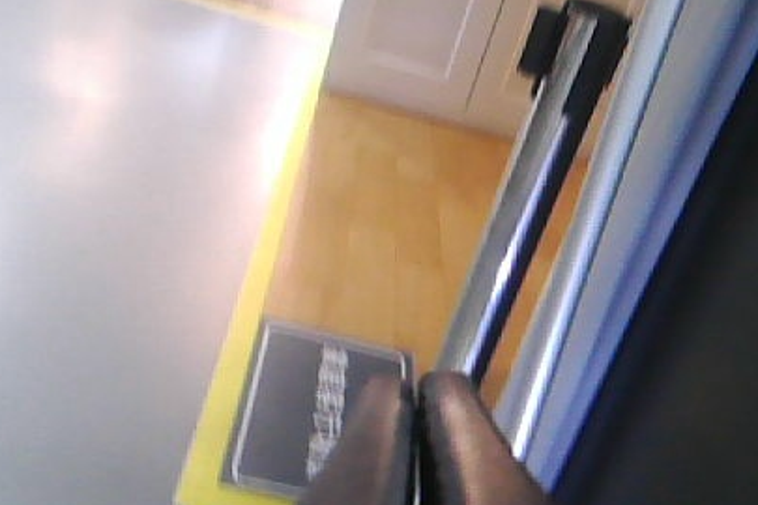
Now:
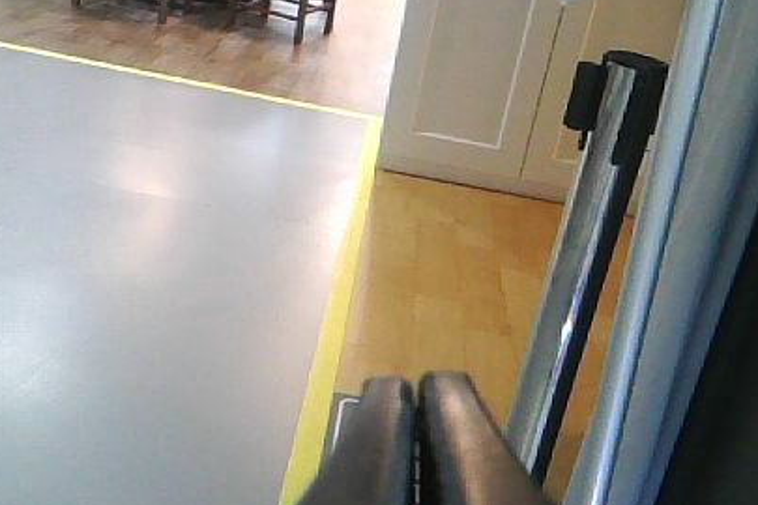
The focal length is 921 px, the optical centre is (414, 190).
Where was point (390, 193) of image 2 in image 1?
[333, 115]
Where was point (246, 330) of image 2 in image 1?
[174, 244]
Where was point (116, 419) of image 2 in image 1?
[32, 327]
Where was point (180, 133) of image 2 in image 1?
[118, 33]
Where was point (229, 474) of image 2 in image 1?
[146, 390]
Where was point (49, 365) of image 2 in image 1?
out of view
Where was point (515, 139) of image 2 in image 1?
[464, 70]
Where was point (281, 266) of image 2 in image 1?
[215, 181]
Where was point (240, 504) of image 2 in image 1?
[156, 421]
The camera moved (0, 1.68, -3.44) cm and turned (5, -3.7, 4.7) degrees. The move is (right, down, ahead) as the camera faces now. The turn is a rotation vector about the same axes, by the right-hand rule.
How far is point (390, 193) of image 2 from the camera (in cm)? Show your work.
In image 1: (333, 115)
Lens distortion: small
Corrected for the turn = (333, 115) rotated by (-5, 3.7, -4.7) degrees = (390, 200)
Disparity in y = 200 − 193 = 7 px, too small to triangulate
Depth ≈ 281.0 cm
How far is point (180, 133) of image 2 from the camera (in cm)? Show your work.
In image 1: (118, 33)
Lens distortion: small
Corrected for the turn = (118, 33) rotated by (-5, 3.7, -4.7) degrees = (177, 138)
Disparity in y = 138 − 133 = 5 px, too small to triangulate
Depth ≈ 300.6 cm
